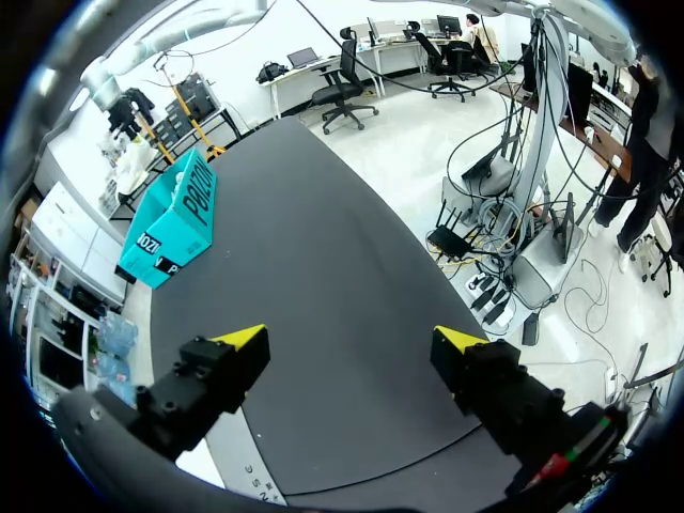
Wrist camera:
Estimate how far from the lens the surface at (192, 87) is. (Unit: cm) Answer in JSON. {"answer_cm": 163.3}
Estimate how far from the lens the surface at (359, 290) is. (Unit: cm) Answer in JSON. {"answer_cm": 35.1}
Estimate how far from the lens the surface at (171, 197) is. (Unit: cm) Answer in JSON. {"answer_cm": 69.3}
Estimate how far from the lens the surface at (344, 112) is. (Unit: cm) Answer in JSON. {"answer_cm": 211.1}
Estimate how far from the lens the surface at (368, 153) is. (Unit: cm) Answer in JSON. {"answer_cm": 183.6}
Estimate how far from the lens the surface at (532, 239) is. (Unit: cm) Answer in JSON. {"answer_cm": 77.2}
